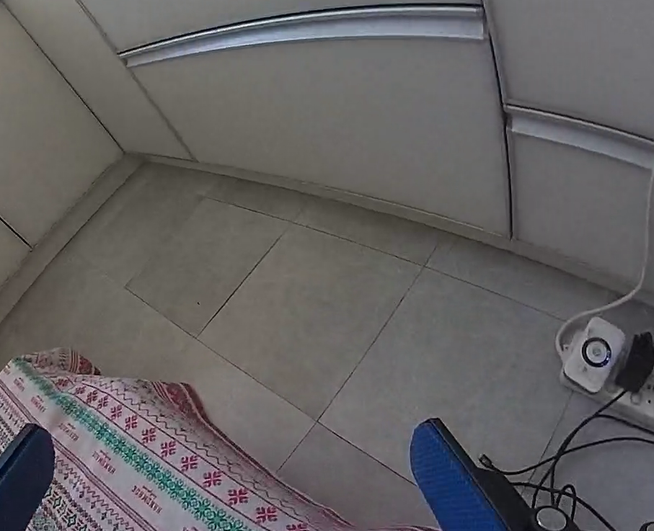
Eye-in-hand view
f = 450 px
- how far away is the surface at (x=223, y=408) from the camera in this shot
- Approx. 67.1 centimeters
- Which one is closer up, the surface at (x=428, y=387) or the surface at (x=43, y=231)?
- The surface at (x=428, y=387)
- I need to know if the surface at (x=564, y=360) is closer than 40 centimeters to the camera.
- No
- Depth estimate for the surface at (x=221, y=241), please.
- Approx. 93.4 centimeters
- Tell me whether the surface at (x=16, y=73) is closer to the camera than the surface at (x=360, y=129).
- No
